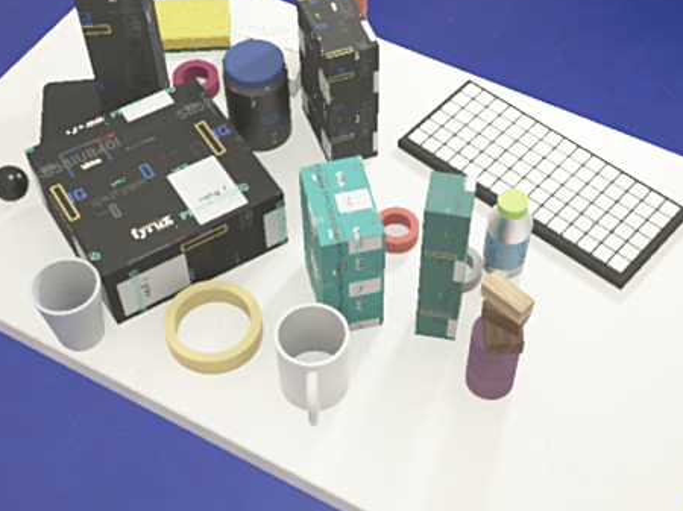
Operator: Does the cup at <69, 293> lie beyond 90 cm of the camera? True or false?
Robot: true
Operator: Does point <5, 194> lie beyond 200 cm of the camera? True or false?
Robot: false
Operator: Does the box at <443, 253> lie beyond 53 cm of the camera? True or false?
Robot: true
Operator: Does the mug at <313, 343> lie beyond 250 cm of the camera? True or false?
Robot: false
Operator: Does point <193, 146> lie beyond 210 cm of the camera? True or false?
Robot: false
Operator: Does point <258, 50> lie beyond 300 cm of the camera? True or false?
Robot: false
